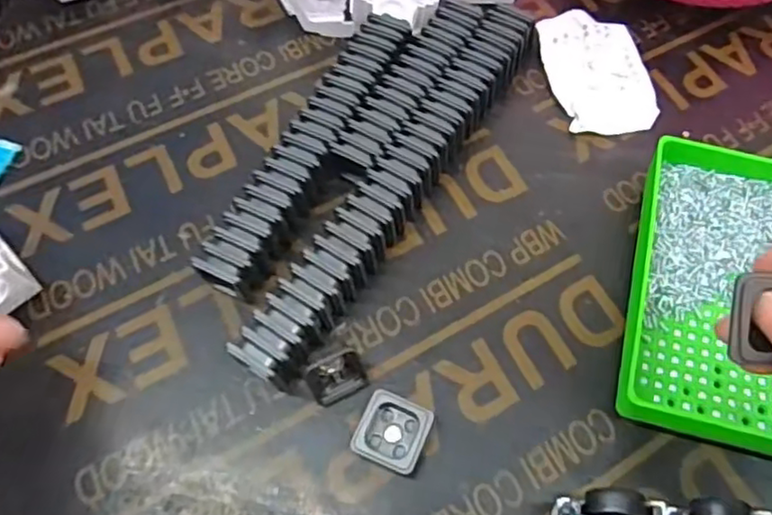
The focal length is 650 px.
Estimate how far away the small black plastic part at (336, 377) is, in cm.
30.9
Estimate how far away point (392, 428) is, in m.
0.293
